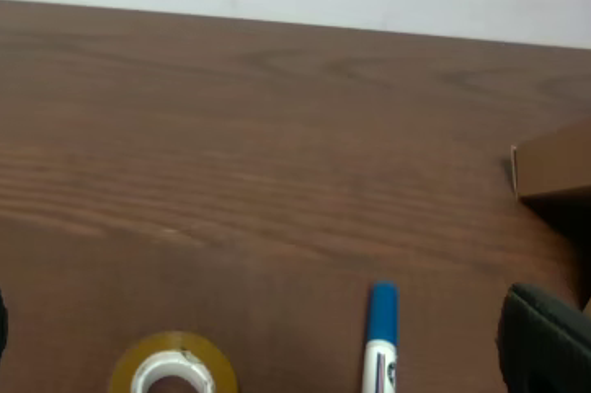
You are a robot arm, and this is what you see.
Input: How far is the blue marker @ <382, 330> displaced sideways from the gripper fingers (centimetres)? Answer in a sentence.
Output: Seen from the wrist camera, the blue marker @ <382, 330> is offset from the fingertips by 6.7 centimetres to the right.
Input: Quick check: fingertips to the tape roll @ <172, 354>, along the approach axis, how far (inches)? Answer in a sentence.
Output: The forward offset of the tape roll @ <172, 354> from the gripper's fingertips along the gripper's pointing direction is 3.8 inches.
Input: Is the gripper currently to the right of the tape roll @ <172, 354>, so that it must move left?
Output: Yes
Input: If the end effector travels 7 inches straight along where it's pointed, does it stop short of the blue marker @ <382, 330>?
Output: No
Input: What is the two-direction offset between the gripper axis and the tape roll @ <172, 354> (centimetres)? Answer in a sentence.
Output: The in-plane displacement from the gripper axis to the tape roll @ <172, 354> amounts to 3.4 centimetres to the left and 12.8 centimetres down.
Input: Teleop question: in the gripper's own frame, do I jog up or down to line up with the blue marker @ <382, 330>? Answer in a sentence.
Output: For pointing at the blue marker @ <382, 330>, the required vertical shift in the gripper's frame is down.
